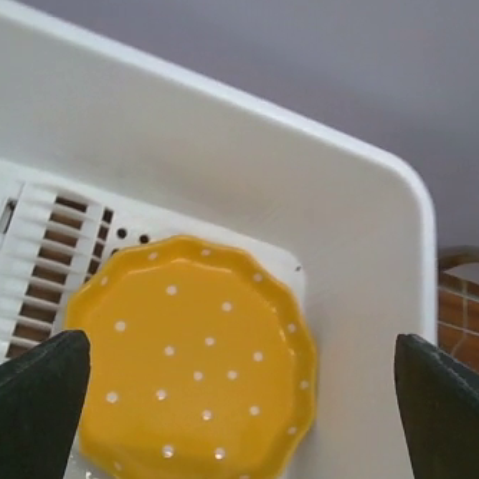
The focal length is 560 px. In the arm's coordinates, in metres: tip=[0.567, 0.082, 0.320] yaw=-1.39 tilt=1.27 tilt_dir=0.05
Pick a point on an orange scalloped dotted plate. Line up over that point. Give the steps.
Orange scalloped dotted plate: at (197, 415)
Where the gripper would land: (96, 428)
Offset right in the image ~ 0.068 m
Offset up in the image ~ 0.012 m
Image right, in the arm's axes = (cos(yaw), sin(yaw)) = (cos(-1.39), sin(-1.39)) = (0.180, -0.984)
Image up, in the arm's axes = (-sin(yaw), cos(yaw)) = (0.984, 0.180)
Move = offset right * image right + offset up * image up = 0.068 * (0.180, -0.984) + 0.012 * (0.984, 0.180) = (0.024, -0.065) m
Goal = tip + move = (0.567, 0.082) + (0.024, -0.065) = (0.591, 0.017) m
Distance to move = sqrt(0.024**2 + (-0.065)**2) = 0.069 m
Lined up before the move (within 0.02 m)? 0.069 >= 0.02, so no
